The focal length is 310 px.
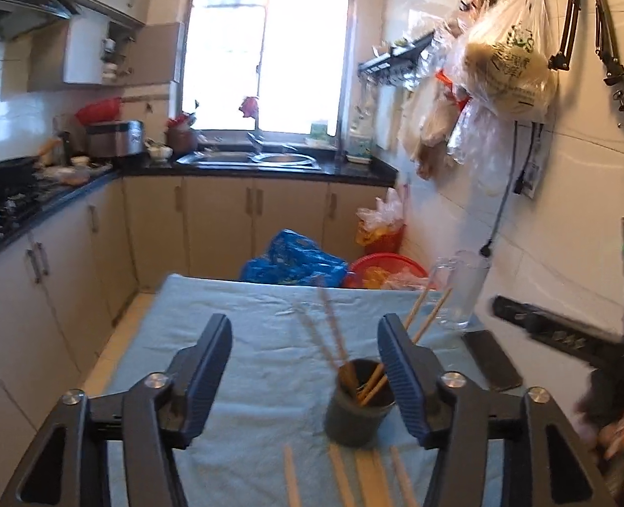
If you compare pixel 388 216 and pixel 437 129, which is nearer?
pixel 437 129

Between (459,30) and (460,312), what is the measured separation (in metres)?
0.778

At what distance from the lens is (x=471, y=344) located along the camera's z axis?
21.14 inches

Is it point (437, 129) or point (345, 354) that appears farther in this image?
point (437, 129)

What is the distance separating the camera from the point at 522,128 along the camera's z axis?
1.926 ft

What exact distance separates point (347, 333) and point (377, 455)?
25.6cm

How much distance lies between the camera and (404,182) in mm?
1381

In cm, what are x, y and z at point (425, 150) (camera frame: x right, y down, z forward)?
(42.5, -37.9, 104.3)

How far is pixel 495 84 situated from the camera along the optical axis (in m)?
0.482

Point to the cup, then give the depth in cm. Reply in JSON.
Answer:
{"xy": [357, 411], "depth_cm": 30.1}

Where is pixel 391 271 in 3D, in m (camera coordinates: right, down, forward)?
(0.292, 0.069, 1.100)

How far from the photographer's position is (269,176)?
1.445 m

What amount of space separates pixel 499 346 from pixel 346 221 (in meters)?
1.129

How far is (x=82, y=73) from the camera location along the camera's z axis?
1029mm

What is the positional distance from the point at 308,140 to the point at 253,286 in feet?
4.977

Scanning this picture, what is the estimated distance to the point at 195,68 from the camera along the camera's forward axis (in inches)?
66.61

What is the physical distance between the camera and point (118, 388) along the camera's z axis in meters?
0.355

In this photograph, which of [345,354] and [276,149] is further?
[276,149]
